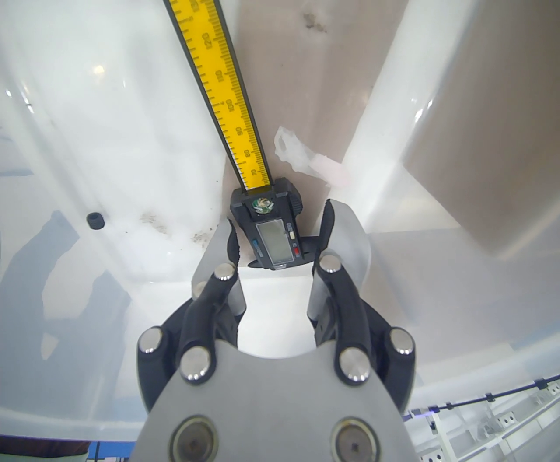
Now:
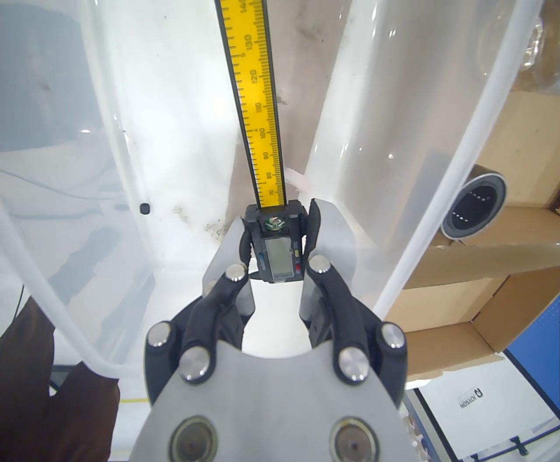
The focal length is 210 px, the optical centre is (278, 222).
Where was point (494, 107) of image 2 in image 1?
out of view
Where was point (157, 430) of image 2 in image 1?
on the gripper
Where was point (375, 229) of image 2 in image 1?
[502, 223]
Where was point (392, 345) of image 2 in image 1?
on the gripper
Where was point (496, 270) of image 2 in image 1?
out of view
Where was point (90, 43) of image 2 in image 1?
out of view
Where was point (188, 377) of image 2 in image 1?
on the gripper
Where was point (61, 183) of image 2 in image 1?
out of view
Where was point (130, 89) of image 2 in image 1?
out of view
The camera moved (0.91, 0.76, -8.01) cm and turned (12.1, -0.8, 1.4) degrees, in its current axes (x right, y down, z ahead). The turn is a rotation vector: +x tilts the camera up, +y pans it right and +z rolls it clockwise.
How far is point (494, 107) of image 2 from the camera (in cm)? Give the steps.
Same point in image 1: out of view, so can't triangulate
Estimated depth ≈ 7.2 cm
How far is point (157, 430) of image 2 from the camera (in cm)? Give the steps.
Same point in image 1: it moves with the camera, so can't triangulate
Estimated depth ≈ 4.5 cm
